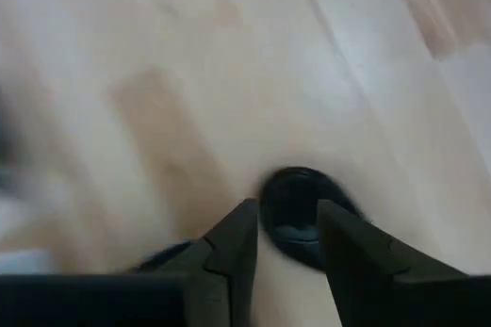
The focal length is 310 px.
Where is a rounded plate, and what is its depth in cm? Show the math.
Location: (298, 212)
Edges: (276, 247), (330, 179)
Apparent size = sqrt((330 - 276)^2 + (247 - 179)^2) = 87 px
Real size ≈ 5.1 cm
Distance from the camera = focal length * real size / apparent size = 310 * 5.1 / 87 = 18.2 cm
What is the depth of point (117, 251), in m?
0.195
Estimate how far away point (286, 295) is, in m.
0.185
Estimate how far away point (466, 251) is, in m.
0.174
